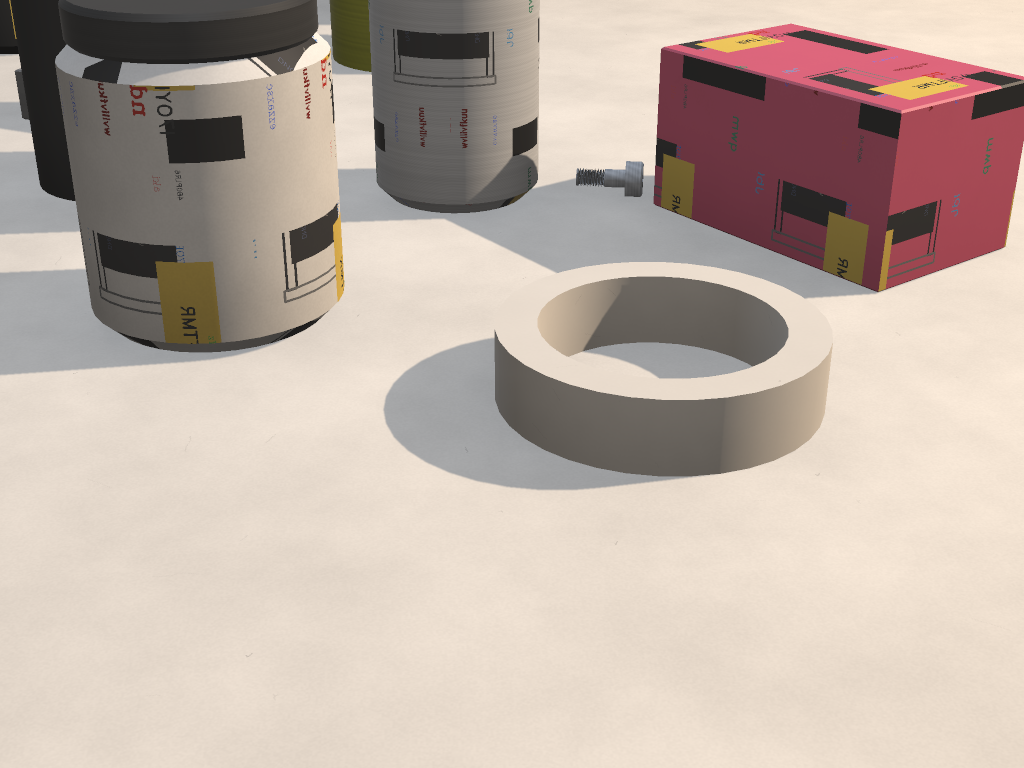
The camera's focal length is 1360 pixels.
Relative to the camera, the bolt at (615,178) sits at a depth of 590 mm.
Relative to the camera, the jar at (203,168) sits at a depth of 419 mm.
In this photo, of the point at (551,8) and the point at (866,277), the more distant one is the point at (551,8).
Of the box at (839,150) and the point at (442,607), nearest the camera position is the point at (442,607).
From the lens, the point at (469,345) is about 458 mm away.
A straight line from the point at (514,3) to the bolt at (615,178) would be 90 mm long.
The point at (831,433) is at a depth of 403 mm.
